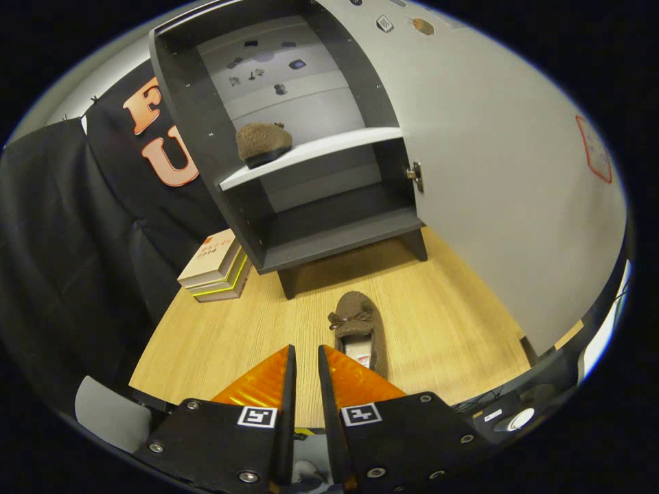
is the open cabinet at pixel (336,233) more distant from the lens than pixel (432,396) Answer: Yep.
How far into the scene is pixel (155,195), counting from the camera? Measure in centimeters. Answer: 70.0 cm.
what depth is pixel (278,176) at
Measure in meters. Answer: 0.600 m.
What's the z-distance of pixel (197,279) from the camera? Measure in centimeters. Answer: 49.6 cm.
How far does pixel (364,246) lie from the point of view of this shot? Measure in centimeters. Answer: 57.9 cm.
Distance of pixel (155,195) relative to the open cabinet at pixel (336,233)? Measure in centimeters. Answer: 79.4 cm.
